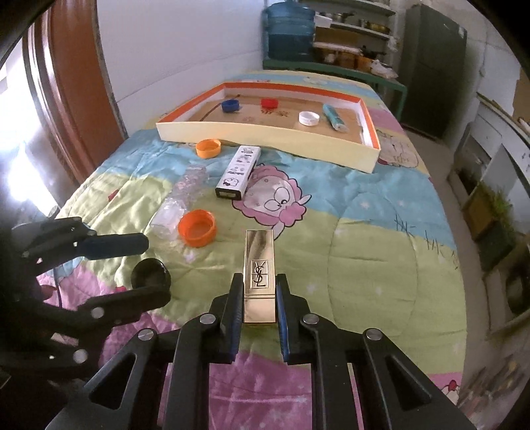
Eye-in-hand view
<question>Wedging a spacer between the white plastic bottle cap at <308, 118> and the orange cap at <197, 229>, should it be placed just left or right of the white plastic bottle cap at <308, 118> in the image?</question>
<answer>left</answer>
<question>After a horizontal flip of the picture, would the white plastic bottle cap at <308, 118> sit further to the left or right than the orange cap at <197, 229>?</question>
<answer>left</answer>
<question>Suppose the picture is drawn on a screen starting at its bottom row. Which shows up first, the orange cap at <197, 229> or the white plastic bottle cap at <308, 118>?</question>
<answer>the orange cap</answer>
